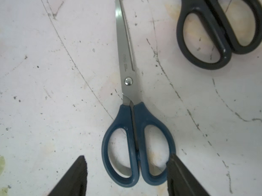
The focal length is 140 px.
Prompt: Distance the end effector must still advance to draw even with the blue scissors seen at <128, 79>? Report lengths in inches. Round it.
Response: 2 inches.

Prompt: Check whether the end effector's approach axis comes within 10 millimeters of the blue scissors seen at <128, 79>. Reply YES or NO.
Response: NO.

